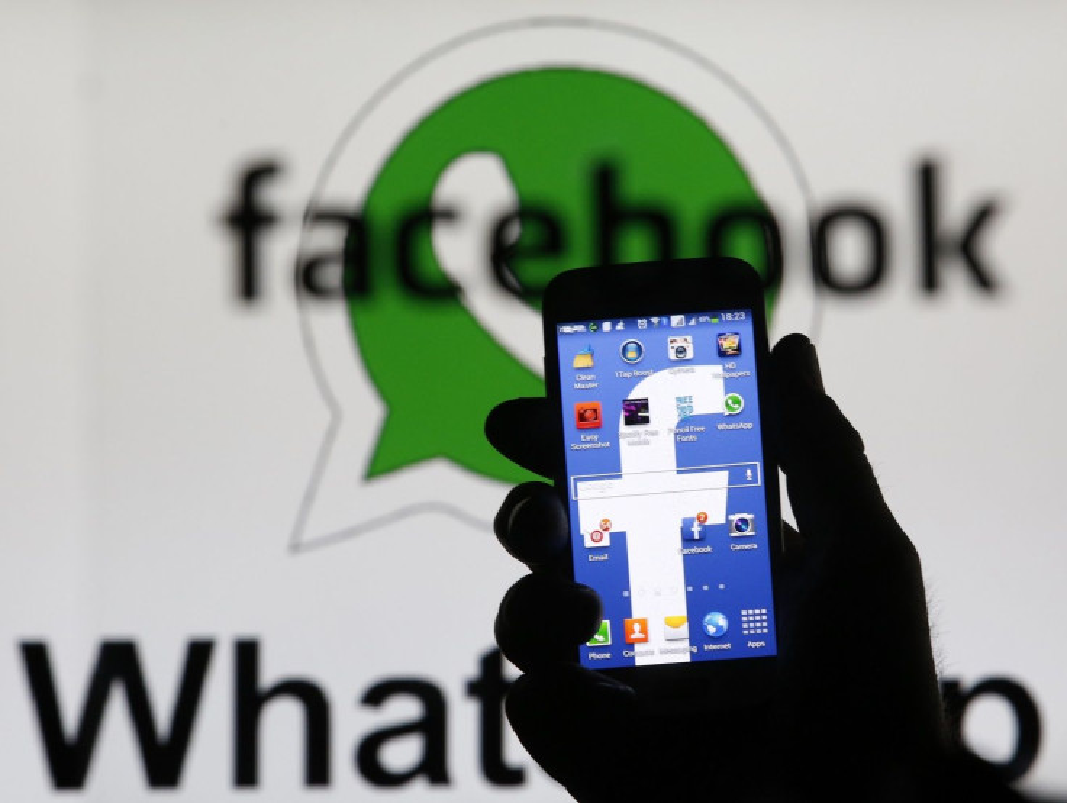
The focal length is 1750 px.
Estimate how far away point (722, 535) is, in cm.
53.6
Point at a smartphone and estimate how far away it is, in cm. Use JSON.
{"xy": [669, 467], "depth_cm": 53.9}
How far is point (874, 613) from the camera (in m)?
0.509
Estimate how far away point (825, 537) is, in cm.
52.0
